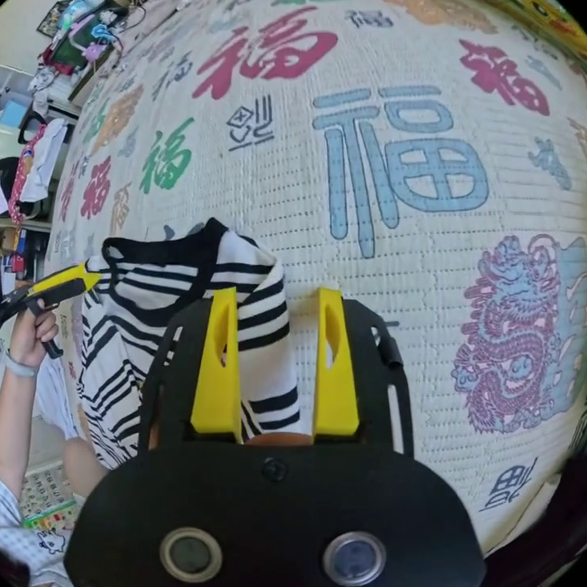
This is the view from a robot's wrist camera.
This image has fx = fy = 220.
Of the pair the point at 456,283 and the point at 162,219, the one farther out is the point at 162,219.
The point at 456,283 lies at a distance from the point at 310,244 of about 11.5 cm.
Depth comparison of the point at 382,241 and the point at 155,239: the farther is the point at 155,239.
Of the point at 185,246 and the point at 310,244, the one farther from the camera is the point at 185,246.
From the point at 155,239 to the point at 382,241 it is 24.5 cm.
